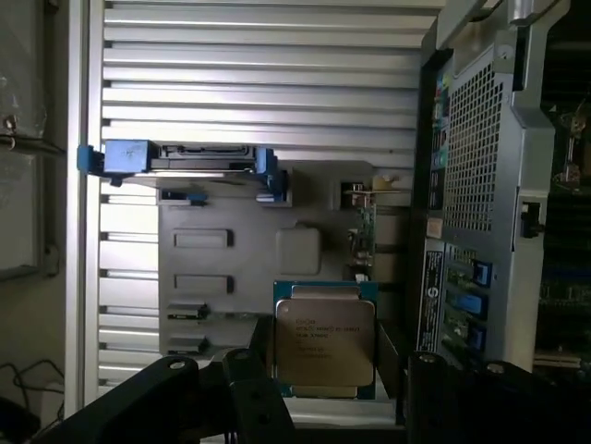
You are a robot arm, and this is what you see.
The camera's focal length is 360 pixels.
How far are the spot at pixel (155, 221) and the spot at pixel (515, 50) from each other? Answer in m.
=> 0.337 metres.
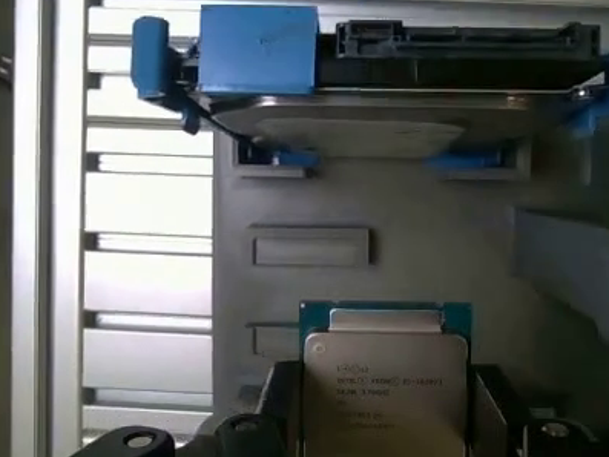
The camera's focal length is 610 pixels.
How far are the spot at pixel (233, 249) and the spot at pixel (2, 381) from each other? Answer in m.
=> 1.098 metres.
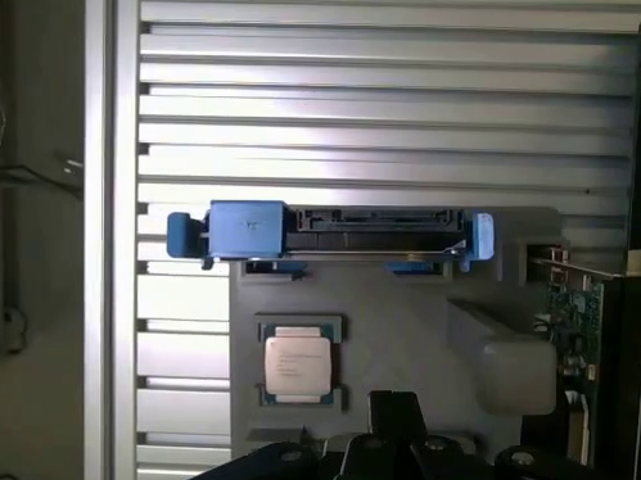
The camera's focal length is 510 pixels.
How far are the spot at pixel (34, 4) and the spot at pixel (272, 268) from each other? Answer in m.
=> 1.193 metres.
